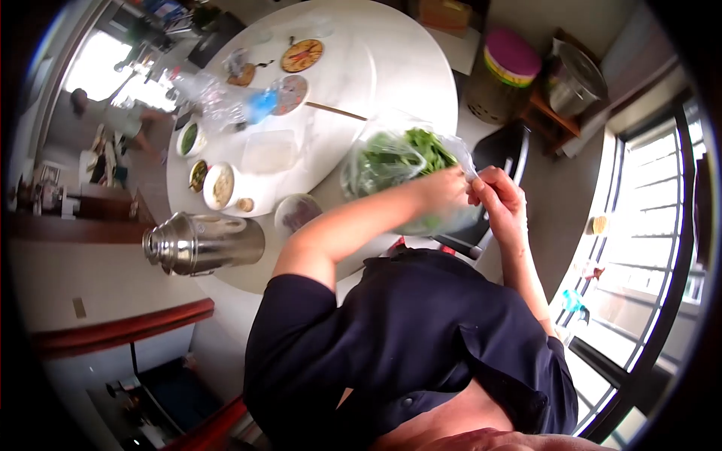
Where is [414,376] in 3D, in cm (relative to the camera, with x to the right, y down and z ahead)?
(4.7, 13.9, 15.4)

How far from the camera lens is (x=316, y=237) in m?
0.35

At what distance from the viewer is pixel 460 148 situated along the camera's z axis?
27.4cm

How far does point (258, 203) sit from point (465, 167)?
1.960ft

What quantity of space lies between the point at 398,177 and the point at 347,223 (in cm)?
13.6

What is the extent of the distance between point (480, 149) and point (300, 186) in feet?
1.96

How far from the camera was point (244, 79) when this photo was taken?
711 mm

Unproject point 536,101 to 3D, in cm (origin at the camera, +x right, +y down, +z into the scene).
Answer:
(91.7, -56.9, 82.5)

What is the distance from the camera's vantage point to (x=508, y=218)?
0.25 m

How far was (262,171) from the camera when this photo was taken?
657 mm

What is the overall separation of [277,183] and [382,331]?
55.9 centimetres

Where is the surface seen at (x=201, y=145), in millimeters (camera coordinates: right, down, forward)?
(-605, -254, 711)

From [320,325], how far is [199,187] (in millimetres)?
718

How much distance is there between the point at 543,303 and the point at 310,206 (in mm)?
568

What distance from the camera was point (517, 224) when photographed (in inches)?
9.84

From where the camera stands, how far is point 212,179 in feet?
2.12

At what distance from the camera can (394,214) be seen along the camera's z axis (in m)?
0.37

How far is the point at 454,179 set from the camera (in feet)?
1.27
